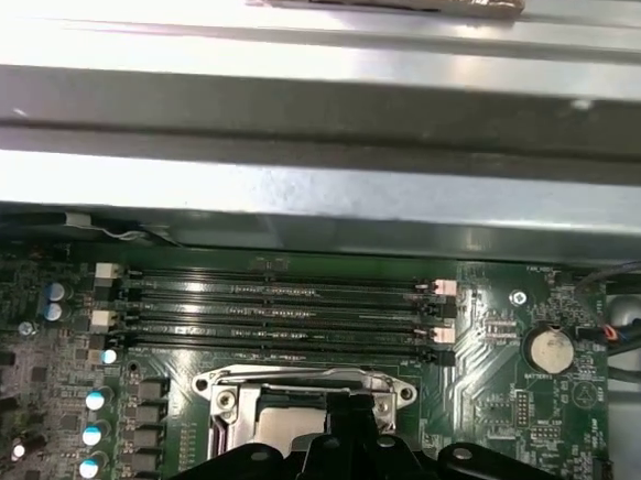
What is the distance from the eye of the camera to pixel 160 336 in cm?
19.9

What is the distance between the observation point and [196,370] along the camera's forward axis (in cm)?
19.9

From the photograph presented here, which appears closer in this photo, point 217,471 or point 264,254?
point 217,471

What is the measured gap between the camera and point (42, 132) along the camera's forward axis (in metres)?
0.06

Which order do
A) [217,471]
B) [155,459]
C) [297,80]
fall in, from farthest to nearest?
[155,459], [217,471], [297,80]

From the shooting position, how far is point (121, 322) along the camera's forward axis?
19.1 cm

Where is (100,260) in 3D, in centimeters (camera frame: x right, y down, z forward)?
(-10.3, 1.0, 20.4)

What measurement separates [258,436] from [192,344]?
2.00 inches

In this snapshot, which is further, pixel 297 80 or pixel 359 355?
pixel 359 355

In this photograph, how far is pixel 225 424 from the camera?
19.3 centimetres

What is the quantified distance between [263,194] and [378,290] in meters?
0.15

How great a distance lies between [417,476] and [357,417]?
4.0cm

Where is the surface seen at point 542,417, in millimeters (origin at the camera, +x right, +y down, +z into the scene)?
(104, 83, 201)

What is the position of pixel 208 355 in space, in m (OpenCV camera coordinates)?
(-0.051, 0.053, 0.199)

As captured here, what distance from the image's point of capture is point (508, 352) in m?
0.20

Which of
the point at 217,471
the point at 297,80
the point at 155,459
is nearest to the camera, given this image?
the point at 297,80

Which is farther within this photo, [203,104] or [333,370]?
[333,370]

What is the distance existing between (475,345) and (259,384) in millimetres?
102

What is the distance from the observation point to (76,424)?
0.20 m

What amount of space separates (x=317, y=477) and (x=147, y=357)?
13.2cm

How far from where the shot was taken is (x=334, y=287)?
20.3cm

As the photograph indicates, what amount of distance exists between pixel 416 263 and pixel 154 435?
14.0 centimetres

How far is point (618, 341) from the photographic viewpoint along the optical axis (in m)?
0.21
